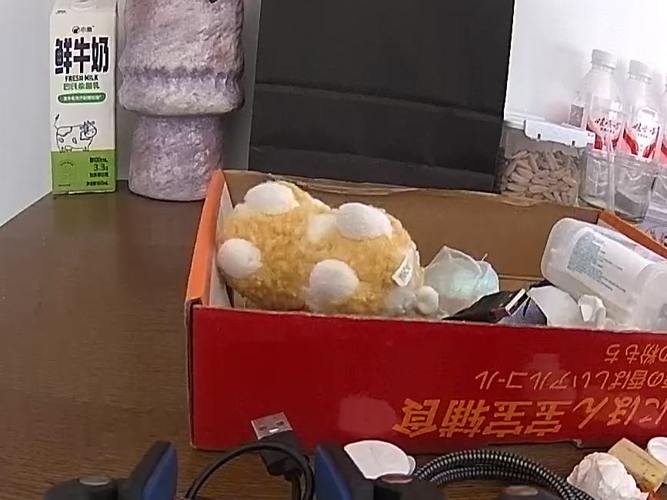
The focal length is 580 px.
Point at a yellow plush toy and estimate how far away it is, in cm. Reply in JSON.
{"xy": [288, 251], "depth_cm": 26.2}
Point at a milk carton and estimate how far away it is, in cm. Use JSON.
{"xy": [83, 15], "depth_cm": 52.6}
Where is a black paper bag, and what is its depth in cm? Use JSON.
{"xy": [387, 15], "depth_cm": 49.2}
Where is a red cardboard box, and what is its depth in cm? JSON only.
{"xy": [425, 387], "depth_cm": 22.5}
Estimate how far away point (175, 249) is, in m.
0.468
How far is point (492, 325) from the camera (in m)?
0.211
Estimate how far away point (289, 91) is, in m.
0.532
